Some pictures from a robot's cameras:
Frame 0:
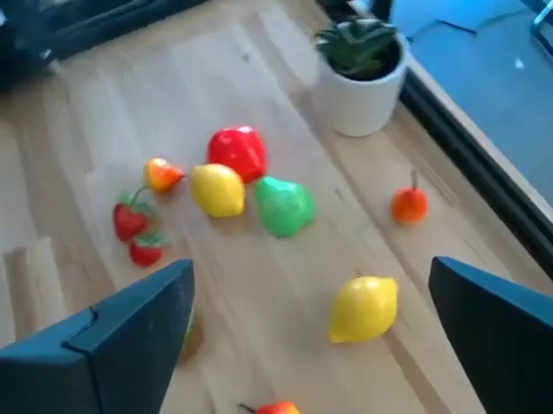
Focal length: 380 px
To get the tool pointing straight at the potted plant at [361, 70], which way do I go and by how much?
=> Roughly 54 millimetres right and 53 millimetres up.
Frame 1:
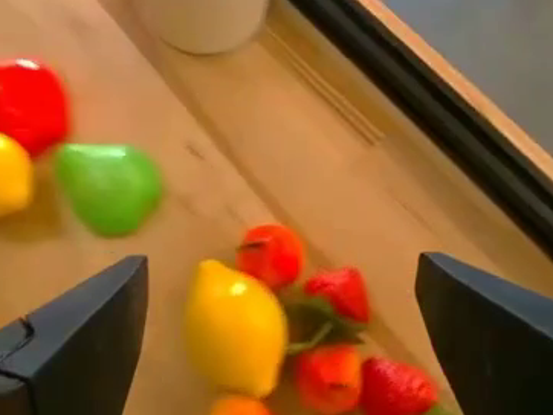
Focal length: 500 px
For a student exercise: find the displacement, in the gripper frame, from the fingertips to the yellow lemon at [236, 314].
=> 14 millimetres left, 66 millimetres down and 78 millimetres forward.
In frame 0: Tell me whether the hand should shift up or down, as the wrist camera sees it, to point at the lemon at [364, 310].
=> Head down to aim at the lemon at [364, 310].
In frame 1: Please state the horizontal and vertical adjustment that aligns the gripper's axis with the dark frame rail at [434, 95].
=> Move the gripper 92 millimetres right and 8 millimetres up.
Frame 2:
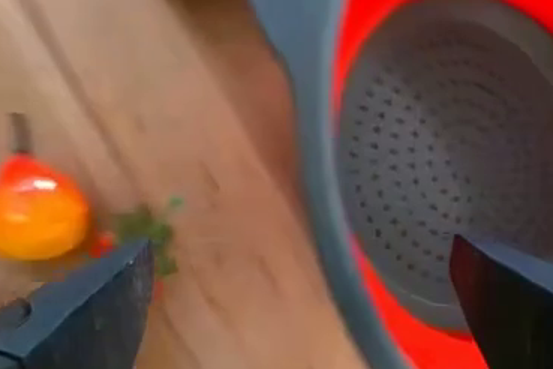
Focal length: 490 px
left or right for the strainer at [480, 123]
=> Right!
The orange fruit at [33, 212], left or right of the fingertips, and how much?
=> That's 77 millimetres left.
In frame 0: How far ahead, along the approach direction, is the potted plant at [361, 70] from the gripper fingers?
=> It's 234 millimetres.
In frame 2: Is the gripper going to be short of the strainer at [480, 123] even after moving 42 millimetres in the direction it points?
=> Yes.
